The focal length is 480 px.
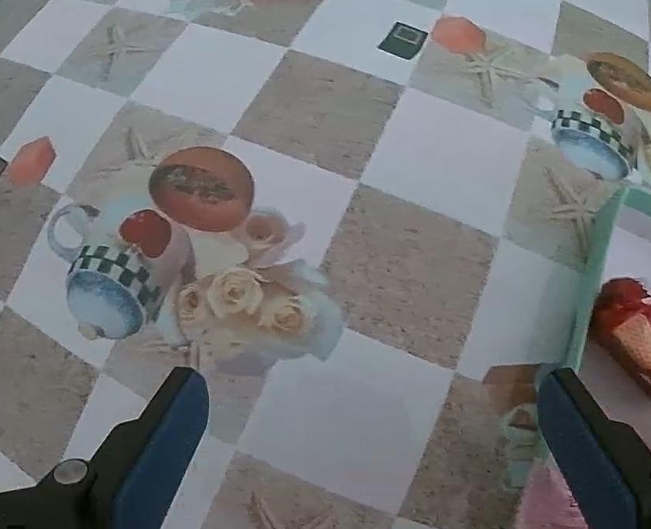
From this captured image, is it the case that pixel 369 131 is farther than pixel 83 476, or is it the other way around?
pixel 369 131

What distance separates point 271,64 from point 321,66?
2.6 cm

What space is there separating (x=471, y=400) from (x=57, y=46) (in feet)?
0.996

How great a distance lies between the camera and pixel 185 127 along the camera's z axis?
221 mm

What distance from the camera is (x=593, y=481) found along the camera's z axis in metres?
0.075

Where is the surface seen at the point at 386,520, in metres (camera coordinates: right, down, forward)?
(0.021, 0.096, 0.161)

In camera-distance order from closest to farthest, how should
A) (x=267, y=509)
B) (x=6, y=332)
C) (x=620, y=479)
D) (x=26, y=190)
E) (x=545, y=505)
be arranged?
(x=620, y=479) → (x=545, y=505) → (x=267, y=509) → (x=6, y=332) → (x=26, y=190)

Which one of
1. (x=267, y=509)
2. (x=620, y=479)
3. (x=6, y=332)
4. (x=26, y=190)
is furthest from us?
(x=26, y=190)

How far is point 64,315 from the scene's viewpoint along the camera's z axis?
19.1cm

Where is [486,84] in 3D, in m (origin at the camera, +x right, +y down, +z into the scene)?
(0.081, -0.092, 0.224)

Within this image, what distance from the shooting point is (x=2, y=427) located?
17.4cm

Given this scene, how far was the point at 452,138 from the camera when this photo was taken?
0.214 metres

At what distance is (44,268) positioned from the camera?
7.83 inches

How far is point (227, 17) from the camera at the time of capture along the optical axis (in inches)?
9.66

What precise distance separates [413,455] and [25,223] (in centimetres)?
20.8

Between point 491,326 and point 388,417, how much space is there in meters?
0.055

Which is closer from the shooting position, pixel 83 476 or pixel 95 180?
pixel 83 476

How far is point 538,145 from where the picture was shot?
0.694 ft

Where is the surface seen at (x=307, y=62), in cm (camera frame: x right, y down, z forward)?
(-1.0, -10.3, 23.1)

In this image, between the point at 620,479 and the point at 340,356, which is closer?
the point at 620,479

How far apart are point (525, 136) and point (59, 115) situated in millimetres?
247

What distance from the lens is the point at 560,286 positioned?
0.618 feet

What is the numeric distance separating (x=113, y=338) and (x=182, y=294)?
0.119ft
